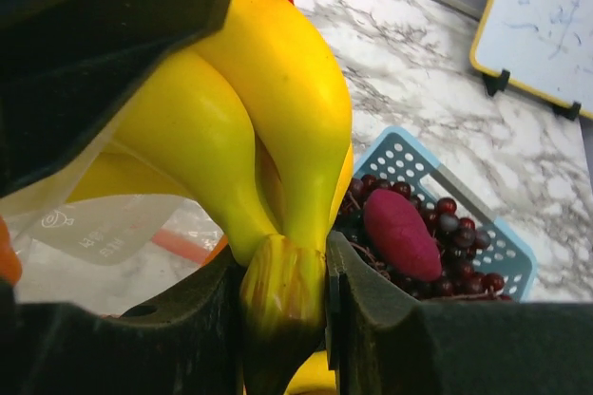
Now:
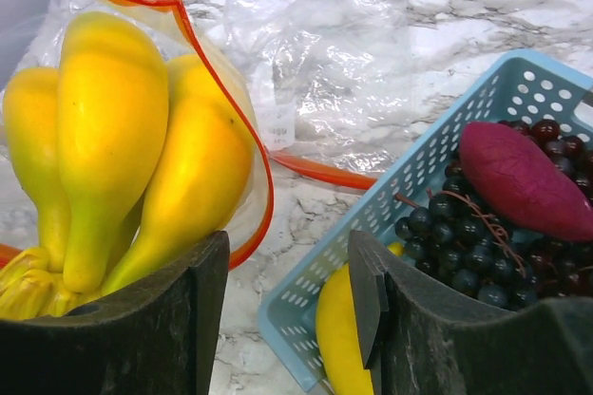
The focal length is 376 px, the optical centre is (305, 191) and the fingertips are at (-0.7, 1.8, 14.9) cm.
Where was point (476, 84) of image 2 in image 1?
[372, 147]
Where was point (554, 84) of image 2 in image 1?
[414, 157]
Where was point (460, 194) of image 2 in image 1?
[360, 245]
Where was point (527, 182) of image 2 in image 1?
[417, 243]
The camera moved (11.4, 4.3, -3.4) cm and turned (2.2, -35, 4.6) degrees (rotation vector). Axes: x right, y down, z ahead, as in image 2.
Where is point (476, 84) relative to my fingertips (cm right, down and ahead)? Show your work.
In image 1: (372, 147)
Lens distortion: small
With the camera's turn undone = (372, 147) rotated by (-2.2, 35, -4.6) degrees = (675, 129)
Disparity in x = 675 - 476 = 199 px
Pixels from centre = 675 - 305 = 370 px
Depth = (focal length * move right - pixels from centre * move ahead) / disparity = (376 * 11.4 - 370 * (-3.4)) / 199 = (4286.4 - (-1258)) / 199 = 5544.4 / 199 = 27.9 cm
Right of the camera: about 12.8 cm
Down from the camera: about -8.1 cm
Offset = (right, down, depth) - fingertips = (12.8, -8.1, 27.9) - (-0.7, 1.8, 14.9) = (13.5, -9.9, 13.0) cm
Between the fingers? no
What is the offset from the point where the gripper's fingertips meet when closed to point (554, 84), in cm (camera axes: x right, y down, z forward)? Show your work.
In image 1: (414, 157)
Lens distortion: small
With the camera's turn undone = (414, 157) rotated by (-2.2, 35, -4.6) degrees = (765, 132)
Disparity in x = 765 - 554 = 211 px
Pixels from centre = 765 - 305 = 460 px
Depth = (focal length * move right - pixels from centre * move ahead) / disparity = (376 * 11.4 - 460 * (-3.4)) / 211 = (4286.4 - (-1564)) / 211 = 5850.4 / 211 = 27.7 cm
Right of the camera: about 18.6 cm
Down from the camera: about -8.1 cm
Offset = (right, down, depth) - fingertips = (18.6, -8.1, 27.7) - (-0.7, 1.8, 14.9) = (19.3, -9.9, 12.8) cm
Between the fingers? no
